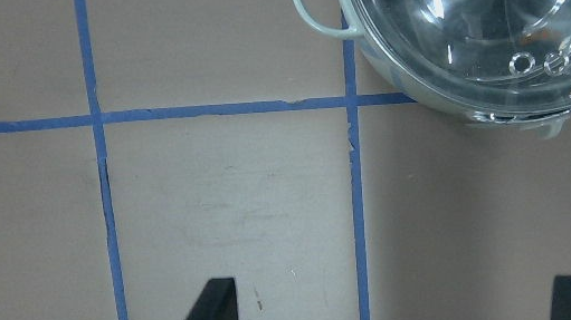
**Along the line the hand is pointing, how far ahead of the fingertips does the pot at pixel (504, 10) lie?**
The pot at pixel (504, 10) is 11.3in ahead.

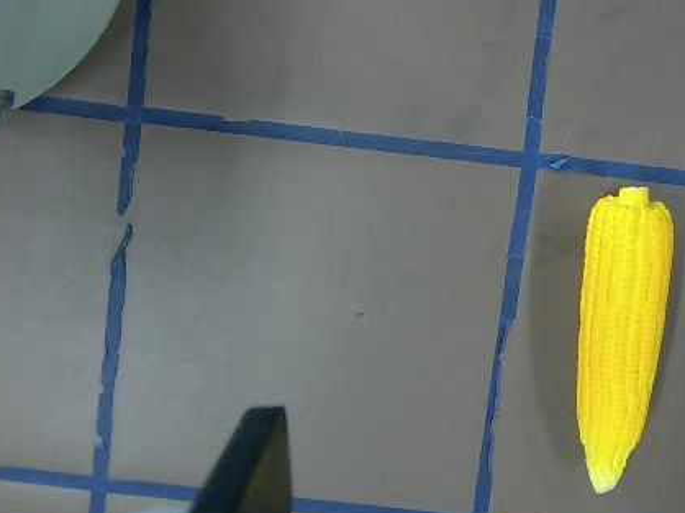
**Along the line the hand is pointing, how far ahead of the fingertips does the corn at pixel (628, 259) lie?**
The corn at pixel (628, 259) is 10.6in ahead.

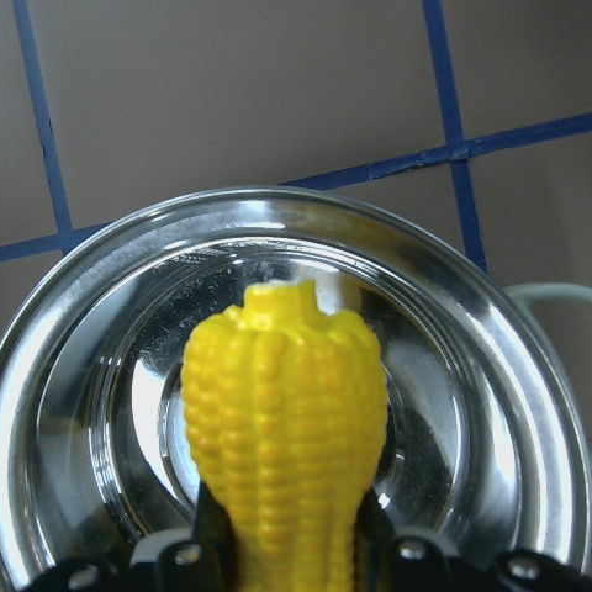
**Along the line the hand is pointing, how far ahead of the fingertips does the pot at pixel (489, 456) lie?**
The pot at pixel (489, 456) is 2.8in ahead.

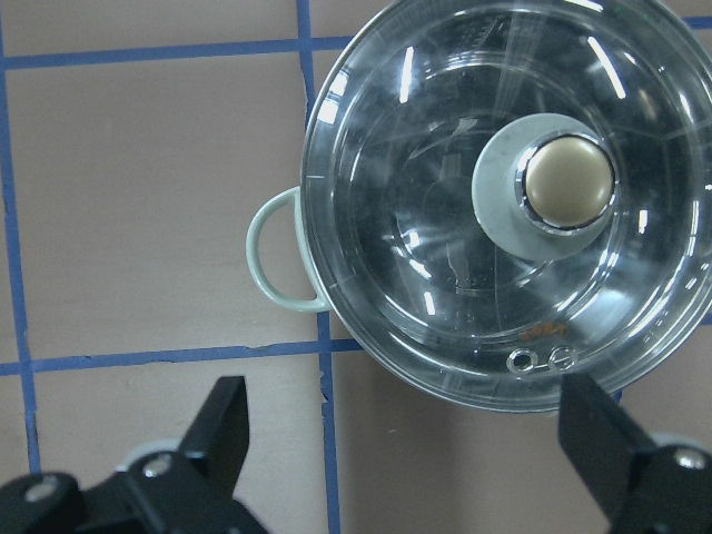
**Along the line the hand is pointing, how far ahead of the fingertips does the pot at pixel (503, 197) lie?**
The pot at pixel (503, 197) is 3.5in ahead.

